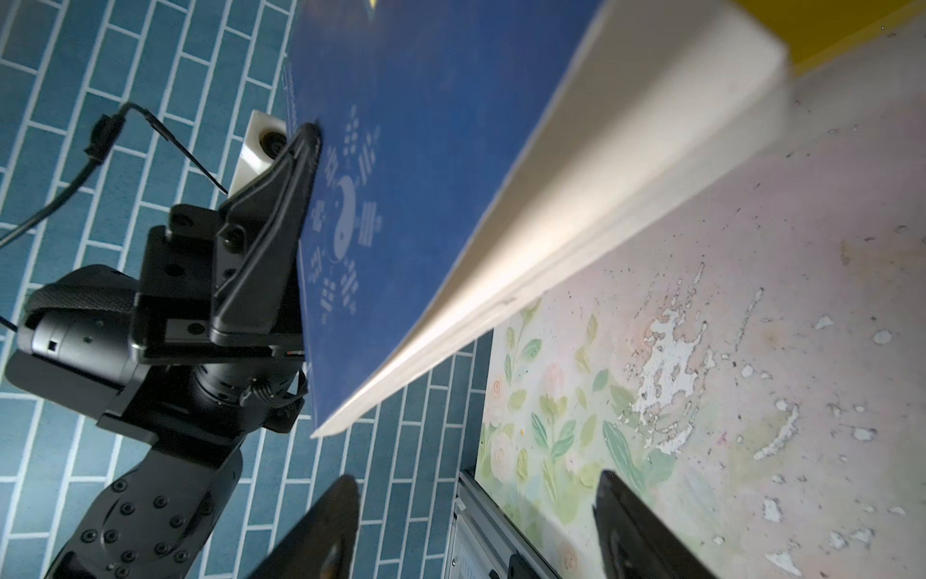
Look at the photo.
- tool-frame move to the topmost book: Right: 0.7 cm; up: 8.7 cm; back: 1.2 cm.
